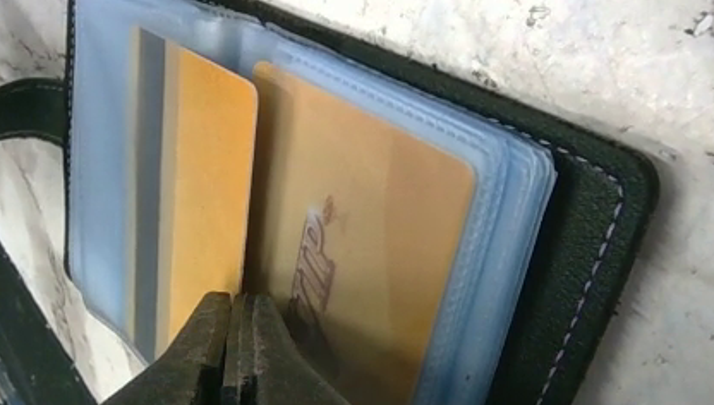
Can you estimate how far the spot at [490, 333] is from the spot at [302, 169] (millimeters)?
45 mm
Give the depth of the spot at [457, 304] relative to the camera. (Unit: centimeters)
11.8 cm, roughly.
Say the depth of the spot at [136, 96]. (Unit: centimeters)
It's about 17.1 cm away.
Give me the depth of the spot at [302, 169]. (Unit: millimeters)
Roughly 137 mm from the viewpoint.
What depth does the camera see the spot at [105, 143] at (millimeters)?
The depth is 185 mm.
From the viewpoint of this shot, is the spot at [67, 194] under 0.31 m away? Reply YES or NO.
YES
